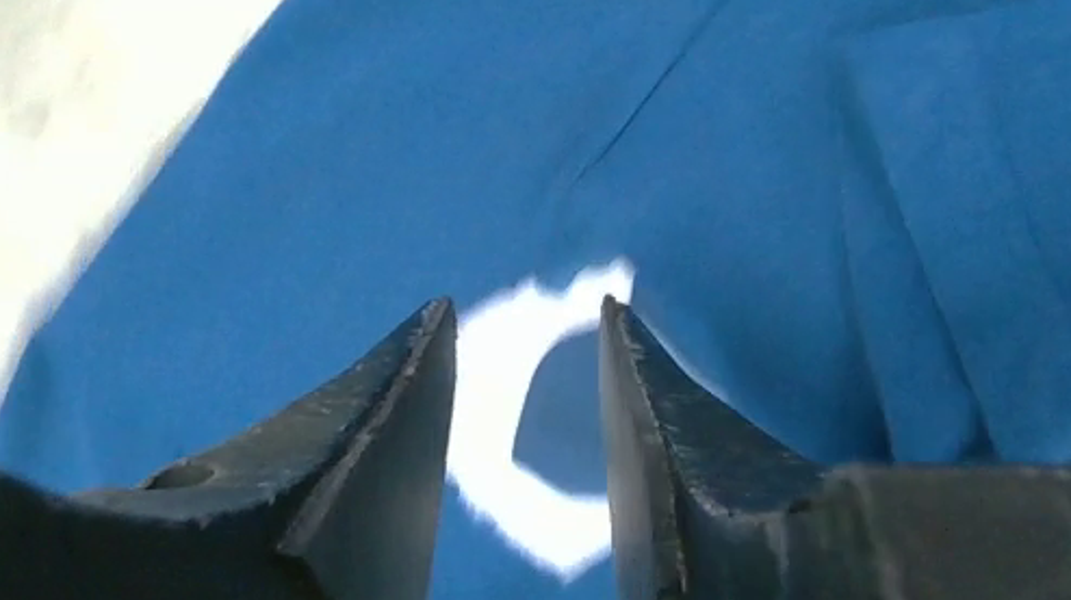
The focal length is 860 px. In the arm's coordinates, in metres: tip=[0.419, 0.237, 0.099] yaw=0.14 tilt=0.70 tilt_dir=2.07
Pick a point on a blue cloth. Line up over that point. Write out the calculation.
Blue cloth: pixel (814, 11)
Where the gripper would land: (618, 226)
Offset right in the image ≈ 0.045 m
Offset up in the image ≈ 0.053 m
Image right, in the arm's axes = (cos(yaw), sin(yaw)) = (cos(0.14), sin(0.14)) = (0.990, 0.140)
Image up, in the arm's axes = (-sin(yaw), cos(yaw)) = (-0.140, 0.990)
Move = offset right · image right + offset up · image up = 0.045 · (0.990, 0.140) + 0.053 · (-0.140, 0.990) = (0.037, 0.059) m
Target = tip + move = (0.419, 0.237) + (0.037, 0.059) = (0.456, 0.296) m
Distance to move = √(0.037² + 0.059²) = 0.070 m
Lined up before the move (within 0.02 m)? 0.070 ≥ 0.02, so no
